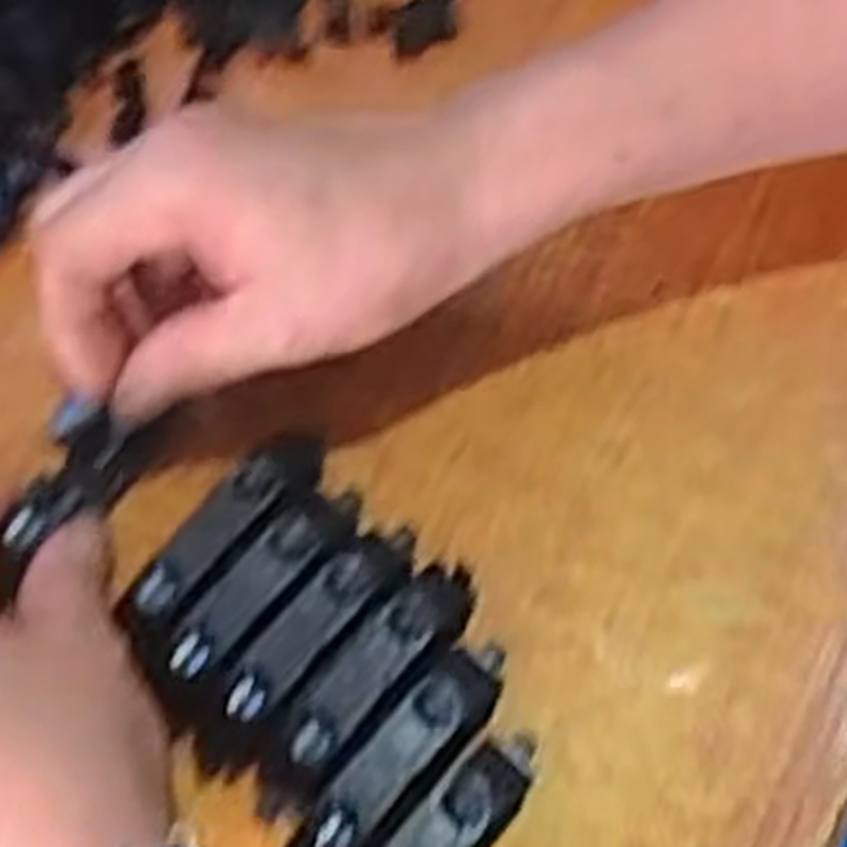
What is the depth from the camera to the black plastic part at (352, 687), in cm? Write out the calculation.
Edges: (464, 570), (260, 792)
Physical size parallel to the image plane ≈ 8.1 cm
Apparent size = √((464 − 260)² + (792 − 570)²) = 301 px
Focal length ≈ 1380 px
Distance = focal length × physical size / apparent size = 1380 × 8.1 / 301 = 37.1 cm
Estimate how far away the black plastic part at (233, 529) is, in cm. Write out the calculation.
Edges: (127, 616), (314, 438)
Physical size parallel to the image plane ≈ 7.3 cm
Apparent size = √((314 − 127)² + (616 − 438)²) = 258 px
Distance = focal length × physical size / apparent size = 1380 × 7.3 / 258 = 39.0 cm
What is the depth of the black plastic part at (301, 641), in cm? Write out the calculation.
Edges: (219, 718), (401, 537)
Physical size parallel to the image plane ≈ 7.0 cm
Apparent size = √((401 − 219)² + (718 − 537)²) = 257 px
Distance = focal length × physical size / apparent size = 1380 × 7.0 / 257 = 37.6 cm
